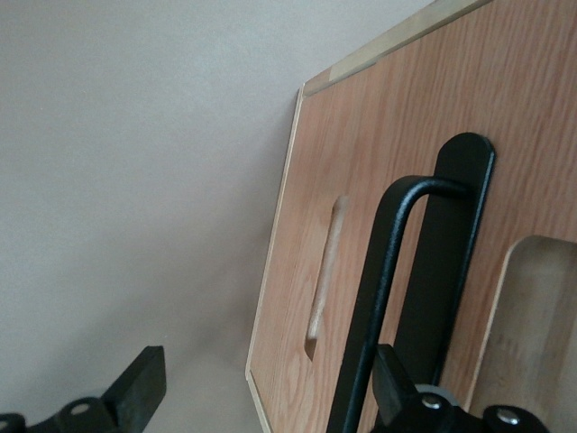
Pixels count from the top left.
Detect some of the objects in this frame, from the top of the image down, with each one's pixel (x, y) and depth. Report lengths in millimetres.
wooden board: [437, 13], 177 mm
wooden board: [503, 71], 136 mm
black metal door handle: [457, 188], 141 mm
wooden board: [529, 363], 116 mm

